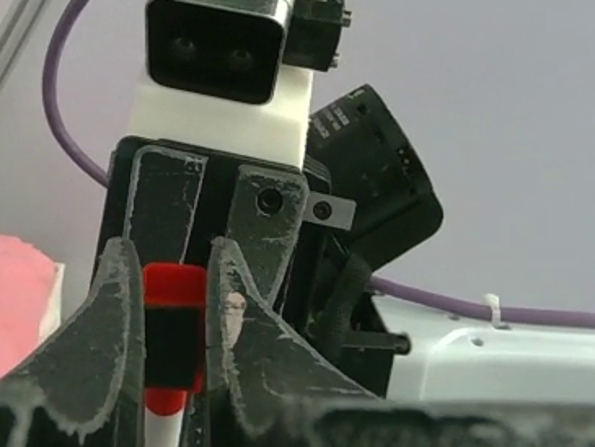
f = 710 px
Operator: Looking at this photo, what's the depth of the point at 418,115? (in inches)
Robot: 29.1 in.
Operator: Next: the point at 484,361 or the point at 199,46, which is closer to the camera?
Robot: The point at 199,46.
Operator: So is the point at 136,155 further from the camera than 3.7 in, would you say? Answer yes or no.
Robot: Yes.
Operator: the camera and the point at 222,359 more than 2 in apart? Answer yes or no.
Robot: Yes.
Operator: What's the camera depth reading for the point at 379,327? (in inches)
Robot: 12.8 in.
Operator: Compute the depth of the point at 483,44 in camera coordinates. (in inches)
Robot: 28.2 in.
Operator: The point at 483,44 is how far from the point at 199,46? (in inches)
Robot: 22.5 in.
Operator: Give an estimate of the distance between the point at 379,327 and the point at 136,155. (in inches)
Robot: 6.4 in.
